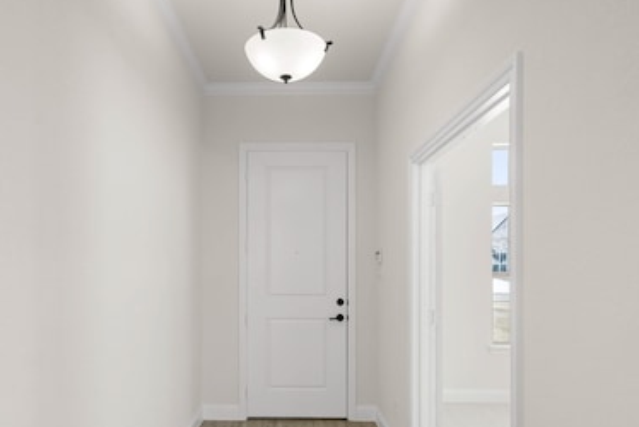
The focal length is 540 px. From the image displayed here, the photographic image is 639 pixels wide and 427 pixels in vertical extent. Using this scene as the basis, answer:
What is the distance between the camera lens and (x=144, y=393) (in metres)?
2.68

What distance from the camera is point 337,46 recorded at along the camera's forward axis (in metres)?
3.87

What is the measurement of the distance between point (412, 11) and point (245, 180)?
191 centimetres

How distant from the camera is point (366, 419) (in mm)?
4364

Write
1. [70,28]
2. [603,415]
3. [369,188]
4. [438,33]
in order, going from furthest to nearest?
[369,188], [438,33], [70,28], [603,415]

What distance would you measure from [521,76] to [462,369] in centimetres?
406

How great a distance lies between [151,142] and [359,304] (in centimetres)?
227

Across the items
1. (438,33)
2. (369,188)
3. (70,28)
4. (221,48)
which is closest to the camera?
(70,28)

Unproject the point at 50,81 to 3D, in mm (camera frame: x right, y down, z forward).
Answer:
(-855, -416, 1721)

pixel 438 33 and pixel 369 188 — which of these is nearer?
pixel 438 33

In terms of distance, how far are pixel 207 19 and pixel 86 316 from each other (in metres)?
2.16

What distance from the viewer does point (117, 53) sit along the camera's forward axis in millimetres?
2407

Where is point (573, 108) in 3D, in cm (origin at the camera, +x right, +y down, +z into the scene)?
(63, -25, 143)

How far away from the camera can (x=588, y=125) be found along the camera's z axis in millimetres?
1353

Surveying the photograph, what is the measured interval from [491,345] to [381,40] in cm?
309

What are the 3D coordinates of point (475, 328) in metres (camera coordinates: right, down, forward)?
(1.51, 1.13, 5.29)

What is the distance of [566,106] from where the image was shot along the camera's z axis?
1.47 meters

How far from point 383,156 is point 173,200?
65.6 inches

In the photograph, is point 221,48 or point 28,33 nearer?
point 28,33

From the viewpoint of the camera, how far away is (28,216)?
152cm

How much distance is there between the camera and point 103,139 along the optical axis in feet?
7.17

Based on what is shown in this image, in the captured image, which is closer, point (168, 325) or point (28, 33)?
point (28, 33)

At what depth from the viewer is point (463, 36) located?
2.32 meters
